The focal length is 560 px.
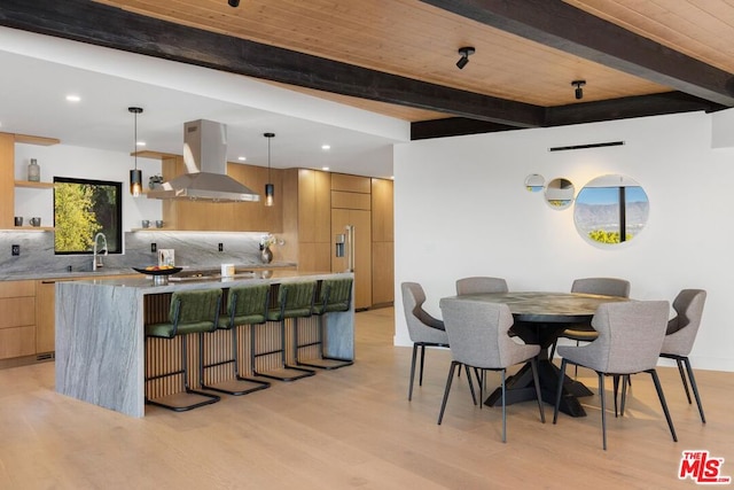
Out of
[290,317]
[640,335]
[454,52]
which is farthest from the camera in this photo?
[290,317]

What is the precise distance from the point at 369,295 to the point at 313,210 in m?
1.95

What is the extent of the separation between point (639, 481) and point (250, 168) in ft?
22.6

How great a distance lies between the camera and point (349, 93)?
477cm

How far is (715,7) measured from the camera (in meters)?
3.50

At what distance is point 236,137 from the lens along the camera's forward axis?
6.32m

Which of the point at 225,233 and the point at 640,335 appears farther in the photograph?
the point at 225,233

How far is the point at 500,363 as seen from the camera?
366 centimetres

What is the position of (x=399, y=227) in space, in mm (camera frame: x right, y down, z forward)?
(412, -217, 7066)

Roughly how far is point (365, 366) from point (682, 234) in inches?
136

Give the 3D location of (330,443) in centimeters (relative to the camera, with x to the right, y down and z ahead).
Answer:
(-23, 126, 356)

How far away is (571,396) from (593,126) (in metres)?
3.14

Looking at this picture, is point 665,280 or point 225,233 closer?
point 665,280

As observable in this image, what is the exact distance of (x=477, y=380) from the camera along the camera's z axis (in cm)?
502

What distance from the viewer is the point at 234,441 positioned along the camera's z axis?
3.61m

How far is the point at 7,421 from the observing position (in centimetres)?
402

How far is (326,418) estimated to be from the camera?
13.3 ft

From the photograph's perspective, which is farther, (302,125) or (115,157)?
(115,157)

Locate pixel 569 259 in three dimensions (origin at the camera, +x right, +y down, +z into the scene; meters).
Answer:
(2.21, 0.16, 6.12)

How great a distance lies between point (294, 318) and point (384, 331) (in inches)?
104

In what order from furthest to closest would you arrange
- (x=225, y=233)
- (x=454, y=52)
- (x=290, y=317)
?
1. (x=225, y=233)
2. (x=290, y=317)
3. (x=454, y=52)

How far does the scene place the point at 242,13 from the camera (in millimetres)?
3617

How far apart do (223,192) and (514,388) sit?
128 inches
